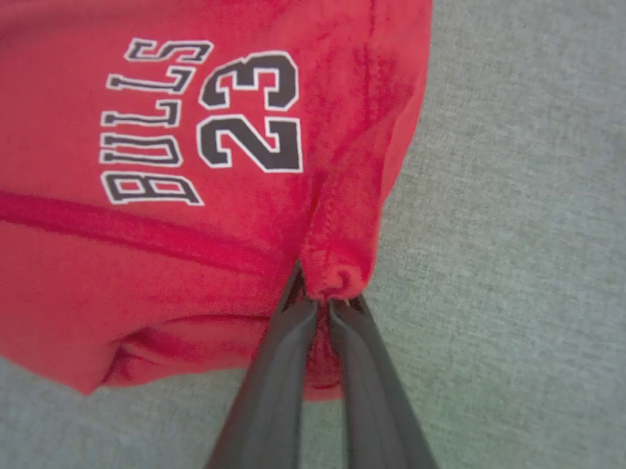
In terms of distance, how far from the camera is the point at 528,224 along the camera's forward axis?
106mm

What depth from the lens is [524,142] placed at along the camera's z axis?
11.1 cm

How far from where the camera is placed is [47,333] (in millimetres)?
103

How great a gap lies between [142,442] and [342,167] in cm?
11.2

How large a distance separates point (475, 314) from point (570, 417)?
0.135ft

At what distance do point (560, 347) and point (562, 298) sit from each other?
0.02 m

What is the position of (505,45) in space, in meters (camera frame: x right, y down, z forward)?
(0.071, -0.070, 0.116)

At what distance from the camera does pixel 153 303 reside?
0.10 metres

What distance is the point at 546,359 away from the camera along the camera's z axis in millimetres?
99

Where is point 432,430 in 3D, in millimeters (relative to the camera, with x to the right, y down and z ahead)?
(37, 61, 99)

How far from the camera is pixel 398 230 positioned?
0.356 feet

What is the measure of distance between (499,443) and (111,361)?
0.13 metres

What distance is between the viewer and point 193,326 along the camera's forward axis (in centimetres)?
10.6

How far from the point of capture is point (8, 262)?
107mm

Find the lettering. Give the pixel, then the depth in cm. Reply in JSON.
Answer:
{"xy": [202, 127], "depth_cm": 10.9}
